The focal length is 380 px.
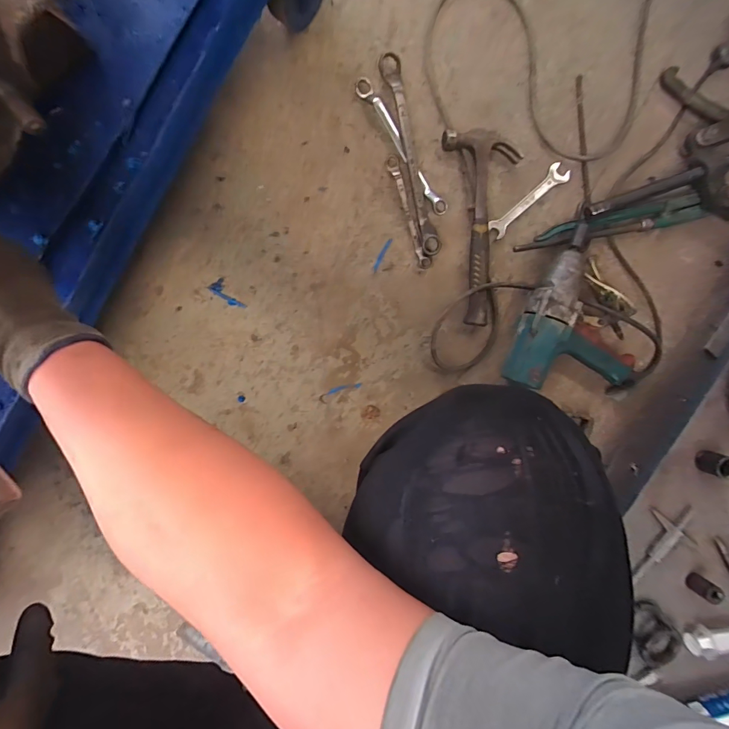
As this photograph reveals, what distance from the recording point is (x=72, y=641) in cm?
65.4

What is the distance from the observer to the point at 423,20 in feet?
2.06

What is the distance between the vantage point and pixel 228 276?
0.64 meters

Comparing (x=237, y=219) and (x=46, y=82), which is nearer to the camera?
(x=46, y=82)

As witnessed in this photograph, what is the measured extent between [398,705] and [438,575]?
60 millimetres

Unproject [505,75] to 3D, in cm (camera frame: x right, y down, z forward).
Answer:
(23.6, -48.4, 63.6)

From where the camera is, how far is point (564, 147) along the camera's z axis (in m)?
0.65

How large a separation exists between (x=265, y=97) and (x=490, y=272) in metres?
0.47

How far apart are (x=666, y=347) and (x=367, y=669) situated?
783mm

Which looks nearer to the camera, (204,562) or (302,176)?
(204,562)

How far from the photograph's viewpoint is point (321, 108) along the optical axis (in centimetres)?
62.9

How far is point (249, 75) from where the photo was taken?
2.022ft

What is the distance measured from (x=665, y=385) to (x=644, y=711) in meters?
0.61

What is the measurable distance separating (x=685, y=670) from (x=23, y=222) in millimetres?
1104

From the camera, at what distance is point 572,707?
162mm

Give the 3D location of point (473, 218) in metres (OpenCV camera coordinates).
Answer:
(0.182, -0.245, 0.638)

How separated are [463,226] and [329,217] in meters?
0.23

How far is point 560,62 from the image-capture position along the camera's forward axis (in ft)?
2.13

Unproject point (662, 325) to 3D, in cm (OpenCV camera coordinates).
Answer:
(55.7, -7.3, 71.1)

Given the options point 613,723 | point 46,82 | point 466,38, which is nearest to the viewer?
point 613,723

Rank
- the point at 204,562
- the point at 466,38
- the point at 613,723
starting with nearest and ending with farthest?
the point at 613,723
the point at 204,562
the point at 466,38

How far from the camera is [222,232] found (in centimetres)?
63.7

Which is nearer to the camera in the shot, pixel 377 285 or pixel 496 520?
pixel 496 520
